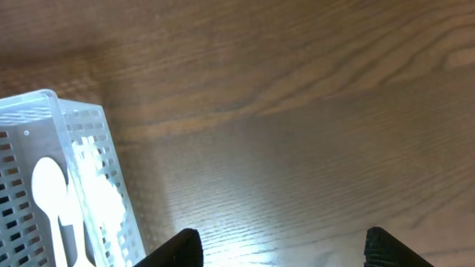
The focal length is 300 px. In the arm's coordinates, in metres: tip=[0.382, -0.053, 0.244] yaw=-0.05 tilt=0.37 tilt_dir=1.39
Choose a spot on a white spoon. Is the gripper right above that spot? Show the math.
White spoon: pixel (48, 183)
Going straight down, the gripper lands at: (268, 157)
Error right in the image ~ -0.252 m
Error up in the image ~ -0.030 m
Image right, in the arm's axes = (cos(yaw), sin(yaw)) = (cos(-0.05), sin(-0.05)) = (0.999, -0.050)
Image up, in the arm's axes = (-sin(yaw), cos(yaw)) = (0.050, 0.999)
Move = error right * image right + error up * image up = -0.252 * (0.999, -0.050) + (-0.030) * (0.050, 0.999) = (-0.253, -0.017) m
Goal = tip + move = (0.382, -0.053) + (-0.253, -0.017) = (0.129, -0.070) m
Distance to move = sqrt((-0.253)**2 + (-0.017)**2) = 0.254 m
Lined up (within 0.02 m)? 0.254 >= 0.02, so no
